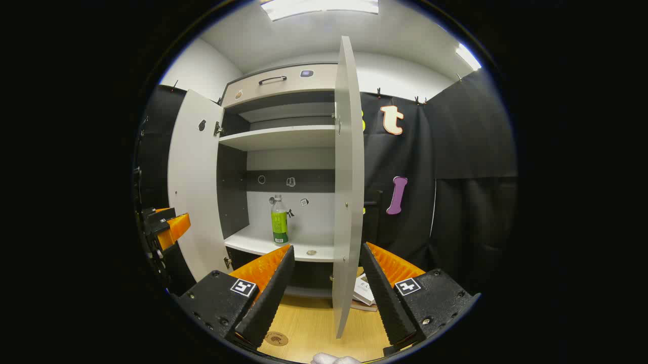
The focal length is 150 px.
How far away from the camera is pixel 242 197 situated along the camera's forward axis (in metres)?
0.639

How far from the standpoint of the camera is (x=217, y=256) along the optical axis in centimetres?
41.7

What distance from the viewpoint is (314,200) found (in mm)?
666

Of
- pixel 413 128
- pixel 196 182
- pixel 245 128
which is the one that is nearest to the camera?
pixel 196 182

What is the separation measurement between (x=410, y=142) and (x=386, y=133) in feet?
0.649

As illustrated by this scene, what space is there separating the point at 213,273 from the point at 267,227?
65.6 centimetres

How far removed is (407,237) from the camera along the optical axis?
0.995 m

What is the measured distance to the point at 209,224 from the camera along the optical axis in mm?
409

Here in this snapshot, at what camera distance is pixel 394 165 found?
0.951 meters

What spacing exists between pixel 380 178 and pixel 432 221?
59.9 cm

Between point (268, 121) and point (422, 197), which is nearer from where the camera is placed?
point (268, 121)

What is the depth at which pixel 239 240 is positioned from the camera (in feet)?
1.675

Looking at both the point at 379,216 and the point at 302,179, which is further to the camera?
the point at 379,216

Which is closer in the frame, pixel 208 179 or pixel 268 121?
pixel 208 179

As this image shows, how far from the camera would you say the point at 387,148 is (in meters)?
0.943

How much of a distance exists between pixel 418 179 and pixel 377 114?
2.010 feet

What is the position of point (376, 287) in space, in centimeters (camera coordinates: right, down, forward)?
(3.8, 7.6, 8.3)

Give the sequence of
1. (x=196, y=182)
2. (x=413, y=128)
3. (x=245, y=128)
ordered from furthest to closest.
1. (x=413, y=128)
2. (x=245, y=128)
3. (x=196, y=182)

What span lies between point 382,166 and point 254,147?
78.8 centimetres

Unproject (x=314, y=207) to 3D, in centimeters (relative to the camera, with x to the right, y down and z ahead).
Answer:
(-4.3, 6.6, 67.1)

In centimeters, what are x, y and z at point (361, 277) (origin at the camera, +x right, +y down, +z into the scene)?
(16.0, 41.3, 55.5)

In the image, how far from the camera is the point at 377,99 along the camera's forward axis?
88.5 centimetres

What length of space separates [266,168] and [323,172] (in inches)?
10.49
